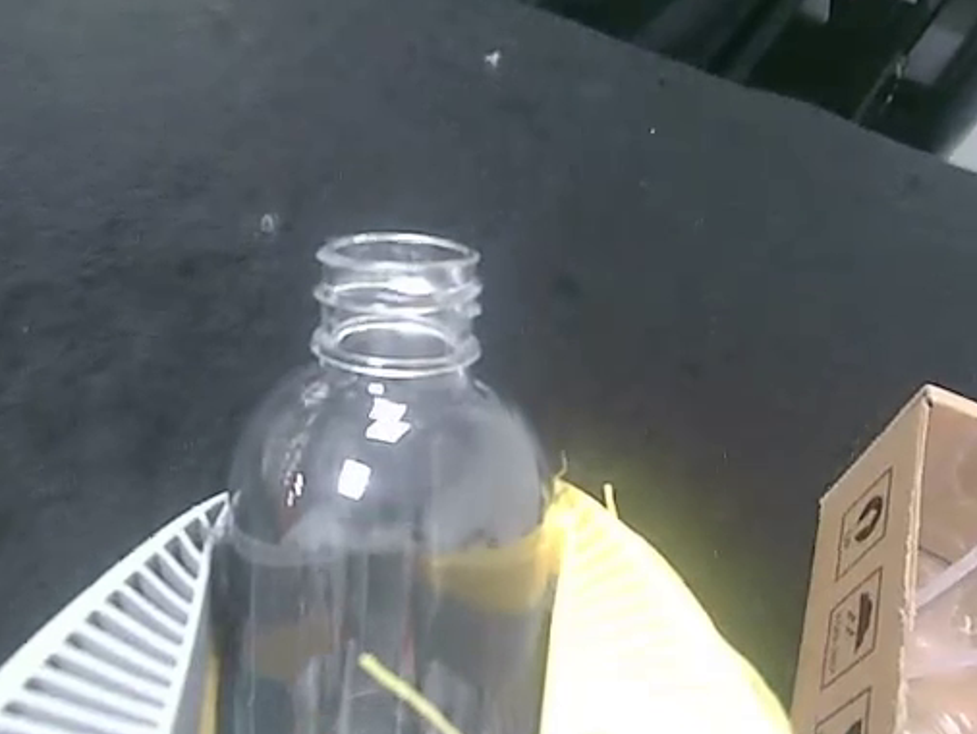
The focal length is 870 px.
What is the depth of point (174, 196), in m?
0.30
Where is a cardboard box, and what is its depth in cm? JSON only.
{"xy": [896, 508], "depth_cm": 20.0}
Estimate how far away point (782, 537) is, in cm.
24.6
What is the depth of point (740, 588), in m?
0.23
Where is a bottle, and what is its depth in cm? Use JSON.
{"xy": [383, 539], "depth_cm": 9.9}
